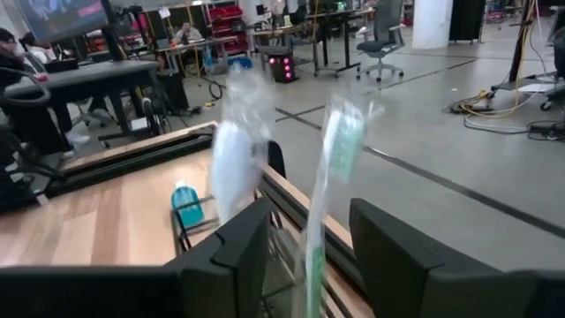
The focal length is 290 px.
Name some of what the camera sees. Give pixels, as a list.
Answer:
- upright toothbrushes [318,192]

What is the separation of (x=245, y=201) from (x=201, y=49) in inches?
225.54

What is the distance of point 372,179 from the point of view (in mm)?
1952

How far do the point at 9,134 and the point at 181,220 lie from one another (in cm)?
35.1

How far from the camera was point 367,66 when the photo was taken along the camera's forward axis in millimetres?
4755

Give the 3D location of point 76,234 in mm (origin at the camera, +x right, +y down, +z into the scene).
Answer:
(-284, 103, 390)

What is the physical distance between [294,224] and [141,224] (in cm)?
21.4

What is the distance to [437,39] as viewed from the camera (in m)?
5.067

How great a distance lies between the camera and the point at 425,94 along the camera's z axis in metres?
3.323

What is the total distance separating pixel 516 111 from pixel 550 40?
79.1cm

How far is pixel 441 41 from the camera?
16.657 feet

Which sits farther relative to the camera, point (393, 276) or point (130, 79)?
point (130, 79)

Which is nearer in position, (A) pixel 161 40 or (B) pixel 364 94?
(B) pixel 364 94

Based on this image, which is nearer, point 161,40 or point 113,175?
point 113,175

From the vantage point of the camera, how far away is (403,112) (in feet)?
9.700

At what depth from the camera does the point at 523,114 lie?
2514mm

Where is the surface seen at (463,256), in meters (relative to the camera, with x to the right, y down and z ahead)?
(0.041, 0.022, 0.064)

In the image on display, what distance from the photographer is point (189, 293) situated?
0.037 meters
